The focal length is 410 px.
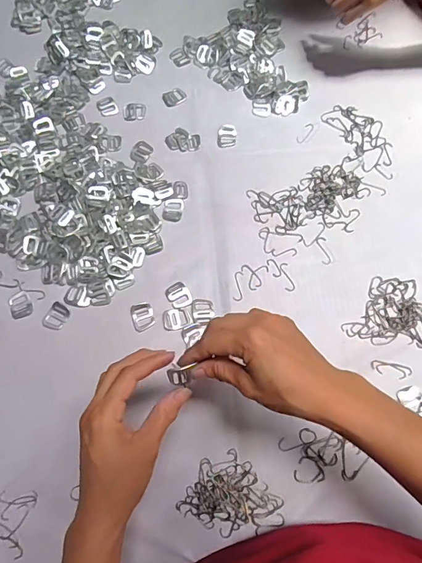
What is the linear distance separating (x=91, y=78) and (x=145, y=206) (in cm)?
25.2

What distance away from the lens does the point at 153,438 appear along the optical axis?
0.313 meters

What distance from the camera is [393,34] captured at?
0.674m

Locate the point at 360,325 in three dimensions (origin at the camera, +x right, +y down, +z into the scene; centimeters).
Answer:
(18.4, 5.4, 50.0)

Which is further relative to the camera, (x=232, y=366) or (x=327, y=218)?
(x=327, y=218)

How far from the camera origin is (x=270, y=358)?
29.3cm

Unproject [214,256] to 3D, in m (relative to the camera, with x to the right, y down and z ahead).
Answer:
(0.004, -0.033, 0.530)

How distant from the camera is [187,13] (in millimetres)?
678

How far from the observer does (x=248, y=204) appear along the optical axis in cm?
55.8

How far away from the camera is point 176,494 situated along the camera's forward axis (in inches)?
17.21

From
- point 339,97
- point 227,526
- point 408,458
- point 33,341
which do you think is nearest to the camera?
point 408,458

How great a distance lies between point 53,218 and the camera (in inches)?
21.16

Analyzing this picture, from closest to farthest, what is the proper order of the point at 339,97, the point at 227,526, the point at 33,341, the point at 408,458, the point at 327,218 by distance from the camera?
1. the point at 408,458
2. the point at 227,526
3. the point at 33,341
4. the point at 327,218
5. the point at 339,97

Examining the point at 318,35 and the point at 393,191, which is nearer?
the point at 393,191

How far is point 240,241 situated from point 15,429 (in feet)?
1.151

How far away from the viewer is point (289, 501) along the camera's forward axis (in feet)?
1.430

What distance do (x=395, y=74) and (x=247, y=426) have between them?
0.569m

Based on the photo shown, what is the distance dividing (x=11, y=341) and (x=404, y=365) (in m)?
0.473

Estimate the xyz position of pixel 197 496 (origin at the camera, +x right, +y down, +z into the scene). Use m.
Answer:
(-0.015, 0.231, 0.438)

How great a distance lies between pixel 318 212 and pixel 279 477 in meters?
0.334

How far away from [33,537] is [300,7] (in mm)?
841

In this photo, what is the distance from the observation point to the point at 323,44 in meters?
0.656

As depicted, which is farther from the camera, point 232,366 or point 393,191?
point 393,191
